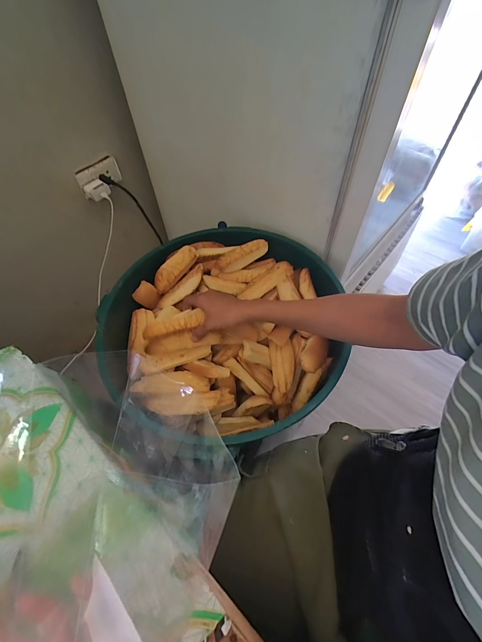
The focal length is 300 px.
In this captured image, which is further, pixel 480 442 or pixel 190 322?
pixel 190 322

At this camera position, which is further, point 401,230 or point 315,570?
point 401,230

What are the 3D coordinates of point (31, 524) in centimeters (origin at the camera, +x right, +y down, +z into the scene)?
(-20.4, 19.9, 29.3)

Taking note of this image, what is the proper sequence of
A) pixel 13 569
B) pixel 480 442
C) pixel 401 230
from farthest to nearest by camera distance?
pixel 401 230 → pixel 13 569 → pixel 480 442

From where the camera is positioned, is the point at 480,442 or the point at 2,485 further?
the point at 2,485

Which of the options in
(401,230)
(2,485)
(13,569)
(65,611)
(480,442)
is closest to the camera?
(480,442)

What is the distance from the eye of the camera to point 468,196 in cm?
134.3

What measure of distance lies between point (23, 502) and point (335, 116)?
0.595 meters

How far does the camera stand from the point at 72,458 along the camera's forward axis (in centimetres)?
32.4

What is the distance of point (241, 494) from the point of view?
0.397 meters

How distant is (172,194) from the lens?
868mm

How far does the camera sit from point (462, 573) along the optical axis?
0.747 ft

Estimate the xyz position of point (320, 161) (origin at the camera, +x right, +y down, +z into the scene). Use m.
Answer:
(0.130, -0.260, 0.491)

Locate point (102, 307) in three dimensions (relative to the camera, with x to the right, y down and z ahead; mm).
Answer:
(-254, -24, 550)

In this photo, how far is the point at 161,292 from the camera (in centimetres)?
63.1

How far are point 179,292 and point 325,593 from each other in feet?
1.667

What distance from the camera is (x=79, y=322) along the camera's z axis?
100.4 centimetres

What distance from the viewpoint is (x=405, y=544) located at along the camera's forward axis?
26.5 centimetres

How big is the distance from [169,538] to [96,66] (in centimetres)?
86.8

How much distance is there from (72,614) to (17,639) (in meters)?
0.036

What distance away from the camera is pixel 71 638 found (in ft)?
0.755

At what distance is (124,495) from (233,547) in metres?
0.171

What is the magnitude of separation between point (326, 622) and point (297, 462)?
15.2cm
